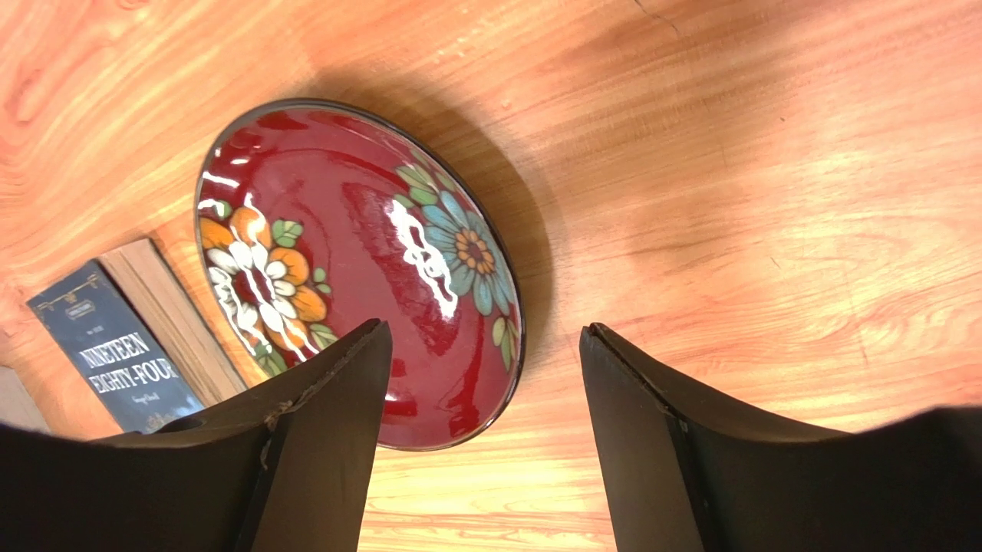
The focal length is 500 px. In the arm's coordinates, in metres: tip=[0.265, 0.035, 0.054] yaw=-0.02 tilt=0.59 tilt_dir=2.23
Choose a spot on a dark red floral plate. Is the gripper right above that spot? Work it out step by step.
Dark red floral plate: at (357, 265)
Spot straight below the gripper: (511, 296)
Gap right in the picture ≈ -0.073 m
Gap up in the picture ≈ -0.005 m (measured parallel to the ground, though from here the point appears above the landing spot)
Picture right, in the arm's axes = (cos(yaw), sin(yaw)) = (cos(-0.02), sin(-0.02)) = (1.000, -0.020)
Picture up, in the arm's axes = (-sin(yaw), cos(yaw)) = (0.020, 1.000)
Move = gap right · picture right + gap up · picture up = -0.073 · (1.000, -0.020) + (-0.005) · (0.020, 1.000) = (-0.073, -0.004) m
New position = tip + move = (0.265, 0.035) + (-0.073, -0.004) = (0.192, 0.031) m
Distance to move = √((-0.073)² + (-0.004)²) = 0.073 m
Lined up (within 0.02 m)? 0.073 ≥ 0.02, so no
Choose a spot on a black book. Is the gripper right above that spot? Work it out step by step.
Black book: at (109, 346)
Spot straight below the gripper: (511, 296)
Gap right in the picture ≈ -0.261 m
Gap up in the picture ≈ -0.085 m
Picture right, in the arm's axes = (cos(yaw), sin(yaw)) = (cos(-0.02), sin(-0.02)) = (1.000, -0.020)
Picture up, in the arm's axes = (-sin(yaw), cos(yaw)) = (0.020, 1.000)
Move = gap right · picture right + gap up · picture up = -0.261 · (1.000, -0.020) + (-0.085) · (0.020, 1.000) = (-0.263, -0.080) m
New position = tip + move = (0.265, 0.035) + (-0.263, -0.080) = (0.002, -0.045) m
Distance to move = √((-0.263)² + (-0.080)²) = 0.275 m
Lined up (within 0.02 m)? 0.275 ≥ 0.02, so no
